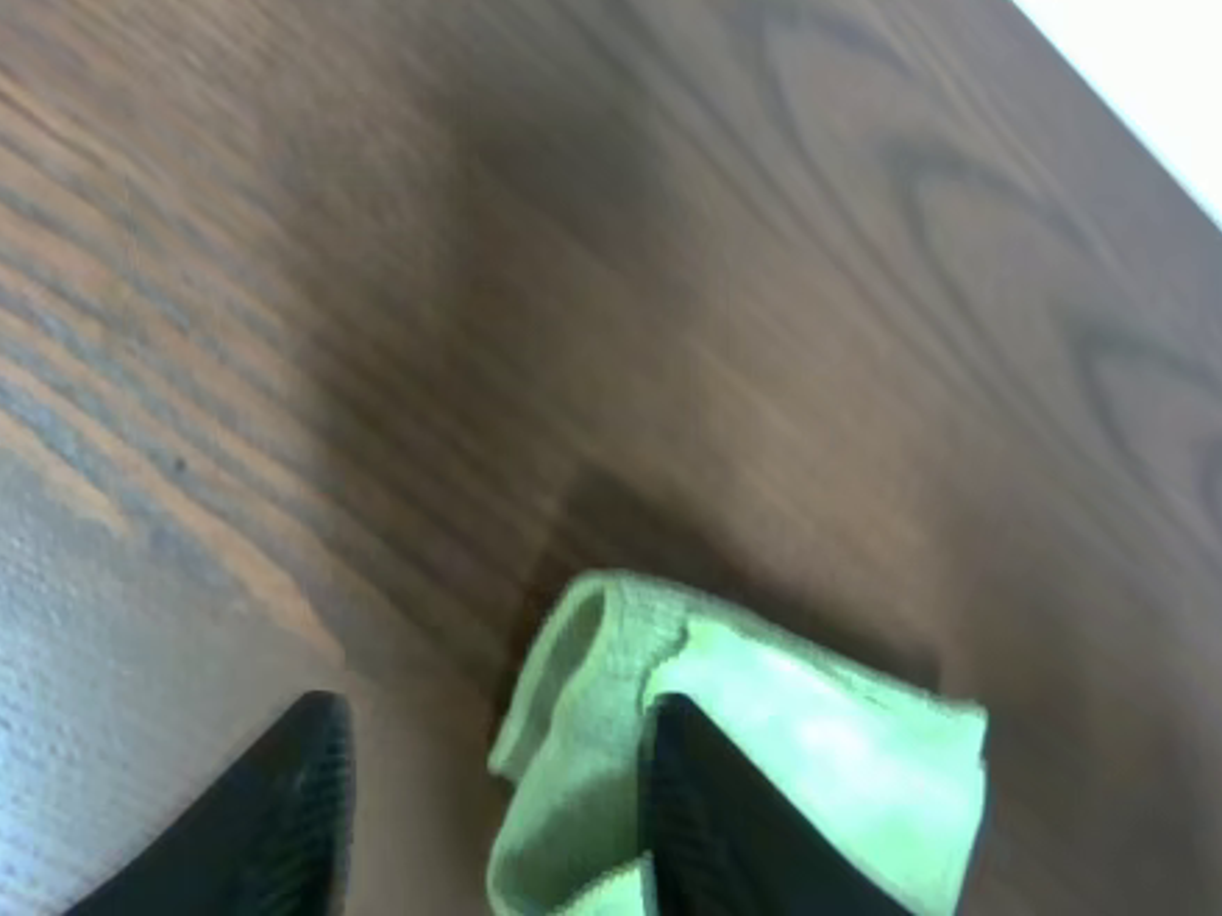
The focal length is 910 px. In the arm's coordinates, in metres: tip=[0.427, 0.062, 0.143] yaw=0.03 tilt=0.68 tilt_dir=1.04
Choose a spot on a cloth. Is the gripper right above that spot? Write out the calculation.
Cloth: at (864, 747)
Spot straight below the gripper: (248, 603)
Offset right in the picture ≈ 0.165 m
Offset up in the picture ≈ -0.041 m
Picture right, in the arm's axes = (cos(yaw), sin(yaw)) = (cos(0.03), sin(0.03)) = (1.000, 0.030)
Picture up, in the arm's axes = (-sin(yaw), cos(yaw)) = (-0.030, 1.000)
Move = offset right × picture right + offset up × picture up = 0.165 × (1.000, 0.030) + (-0.041) × (-0.030, 1.000) = (0.166, -0.036) m
Goal = tip + move = (0.427, 0.062) + (0.166, -0.036) = (0.593, 0.026) m
Length of the move = √(0.166² + (-0.036)²) = 0.170 m
Lined up (within 0.02 m)? 0.170 ≥ 0.02, so no
